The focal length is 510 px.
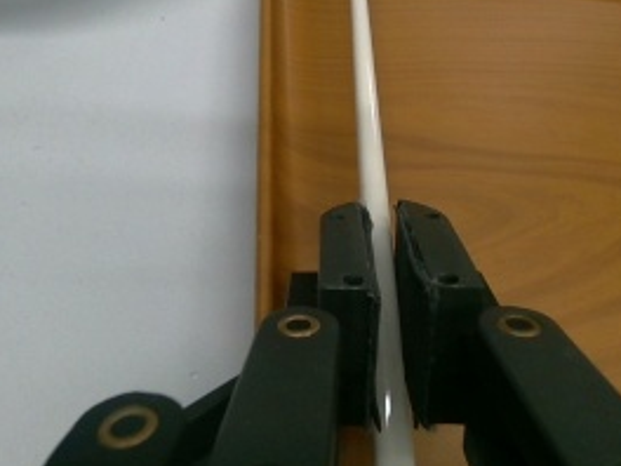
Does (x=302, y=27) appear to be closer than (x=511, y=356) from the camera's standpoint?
No

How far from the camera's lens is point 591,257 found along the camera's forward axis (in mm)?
132

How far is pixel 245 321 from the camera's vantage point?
11.3 centimetres

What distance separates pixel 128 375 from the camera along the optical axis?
4.09 inches

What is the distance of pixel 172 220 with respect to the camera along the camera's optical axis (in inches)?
4.88

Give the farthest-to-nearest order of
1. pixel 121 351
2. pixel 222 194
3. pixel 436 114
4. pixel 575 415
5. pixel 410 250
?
pixel 436 114, pixel 222 194, pixel 121 351, pixel 410 250, pixel 575 415

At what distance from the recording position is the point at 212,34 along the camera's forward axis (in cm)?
16.2

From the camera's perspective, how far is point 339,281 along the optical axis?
77mm

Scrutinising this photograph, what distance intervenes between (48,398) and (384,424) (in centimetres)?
6.4

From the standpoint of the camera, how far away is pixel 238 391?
2.32 inches

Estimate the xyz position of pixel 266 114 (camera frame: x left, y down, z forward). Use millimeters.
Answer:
(11, -30, 128)

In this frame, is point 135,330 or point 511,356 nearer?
point 511,356

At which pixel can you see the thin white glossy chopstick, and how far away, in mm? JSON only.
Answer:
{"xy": [370, 156], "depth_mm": 118}

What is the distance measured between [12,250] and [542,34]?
18.4 cm

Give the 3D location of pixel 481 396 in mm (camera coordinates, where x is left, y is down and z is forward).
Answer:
(-24, 23, 71)

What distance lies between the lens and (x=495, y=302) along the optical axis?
7.8cm

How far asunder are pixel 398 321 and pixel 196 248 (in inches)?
2.12

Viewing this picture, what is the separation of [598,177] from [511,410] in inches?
4.48
